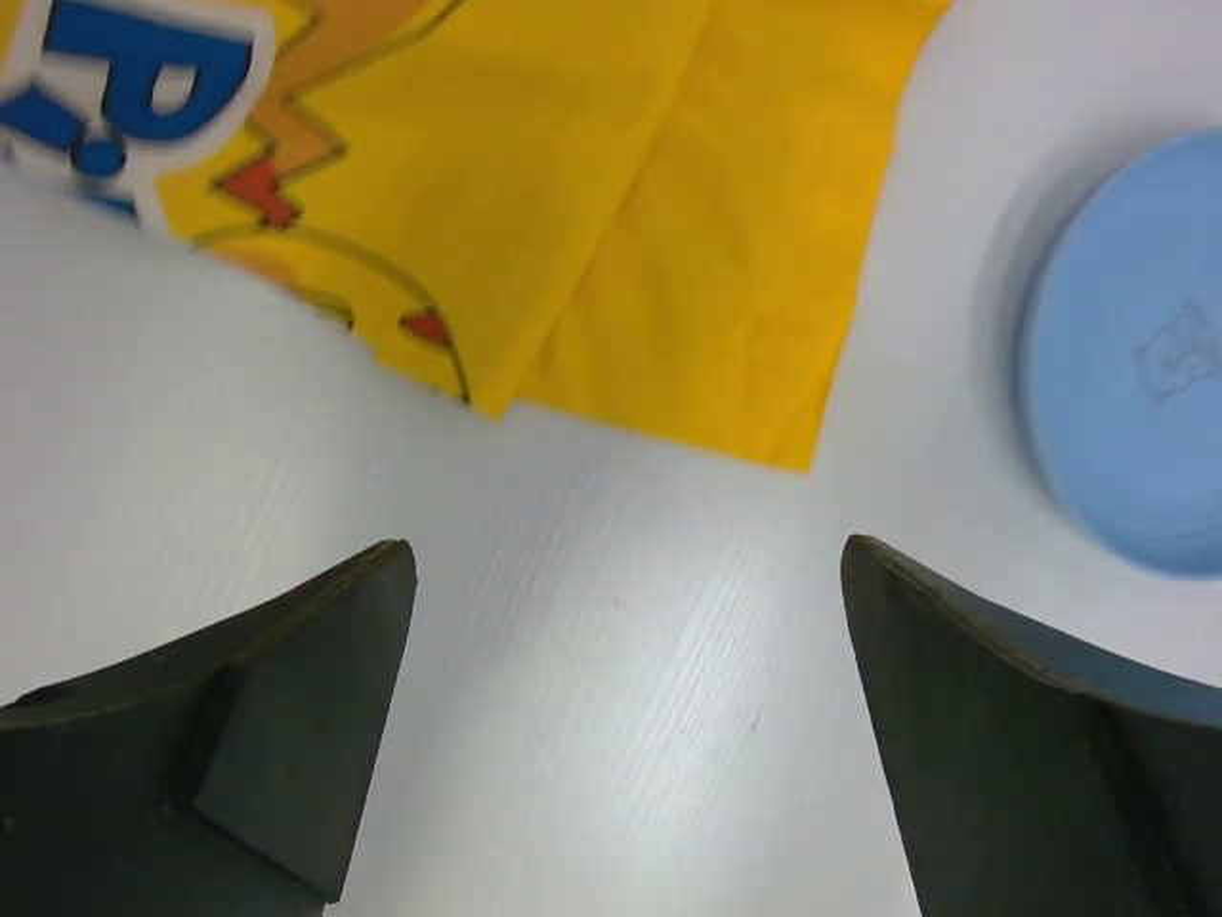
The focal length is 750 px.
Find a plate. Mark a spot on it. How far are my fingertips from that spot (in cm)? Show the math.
Where the fingertips would meet: at (625, 556), depth ≈ 14.9 cm
Plate: at (1121, 333), depth ≈ 34.0 cm
Forward = object depth - fingertip depth = 34.0 - 14.9 = 19.1 cm
Right of the fingertips ≈ 23.0 cm
Down from the fingertips ≈ -7.7 cm
Distance = sqrt(forward^2 + right^2 + down^2) = sqrt(19.1^2 + 23.0^2 + (-7.7)^2) = 30.9 cm
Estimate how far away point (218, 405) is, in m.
0.272
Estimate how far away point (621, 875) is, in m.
0.324
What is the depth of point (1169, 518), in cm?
35.6
